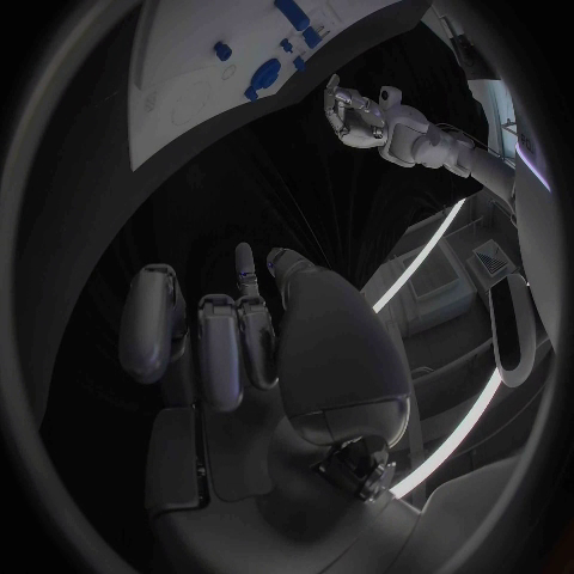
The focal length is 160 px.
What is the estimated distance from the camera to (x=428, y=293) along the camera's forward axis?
144.3cm

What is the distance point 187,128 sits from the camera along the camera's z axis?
0.562 ft

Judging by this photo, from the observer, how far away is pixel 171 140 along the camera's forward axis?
16.1 cm
